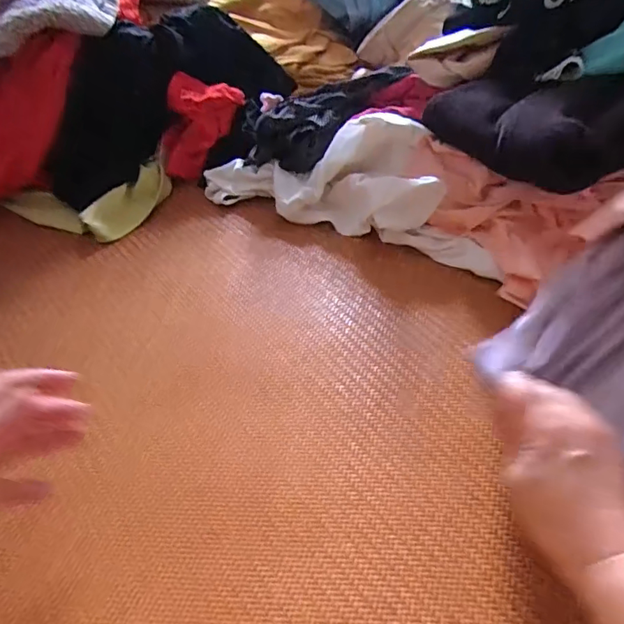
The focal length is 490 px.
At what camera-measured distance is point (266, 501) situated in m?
0.364

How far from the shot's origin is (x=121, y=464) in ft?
1.257

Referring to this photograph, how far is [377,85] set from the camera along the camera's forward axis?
1.923ft

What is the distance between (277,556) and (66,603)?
5.62 inches

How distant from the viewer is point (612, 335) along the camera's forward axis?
0.394m

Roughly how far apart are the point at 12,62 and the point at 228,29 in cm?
27.0

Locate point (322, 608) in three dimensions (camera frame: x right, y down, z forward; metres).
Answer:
(0.007, 0.190, 0.314)

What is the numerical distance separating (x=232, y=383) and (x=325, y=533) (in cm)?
15.2

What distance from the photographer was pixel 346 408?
407mm

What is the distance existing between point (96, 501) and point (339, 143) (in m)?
0.422

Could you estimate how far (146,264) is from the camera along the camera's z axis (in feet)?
1.797

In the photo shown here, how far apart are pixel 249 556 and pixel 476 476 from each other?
173mm

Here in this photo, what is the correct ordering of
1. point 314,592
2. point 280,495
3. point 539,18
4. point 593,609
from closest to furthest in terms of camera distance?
1. point 593,609
2. point 314,592
3. point 280,495
4. point 539,18

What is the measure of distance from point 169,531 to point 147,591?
0.039 metres

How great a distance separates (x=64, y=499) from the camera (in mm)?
375

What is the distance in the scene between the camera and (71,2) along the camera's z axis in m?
0.577

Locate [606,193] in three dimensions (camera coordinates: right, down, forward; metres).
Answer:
(0.269, -0.109, 0.447)

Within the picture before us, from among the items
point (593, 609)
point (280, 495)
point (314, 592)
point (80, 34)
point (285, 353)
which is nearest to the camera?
point (593, 609)

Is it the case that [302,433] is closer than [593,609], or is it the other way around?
[593,609]

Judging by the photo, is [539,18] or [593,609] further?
[539,18]

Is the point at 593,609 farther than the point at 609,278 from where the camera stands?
No

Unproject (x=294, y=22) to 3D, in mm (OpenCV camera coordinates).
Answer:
(-30, -499, 843)

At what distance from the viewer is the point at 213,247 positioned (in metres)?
0.563
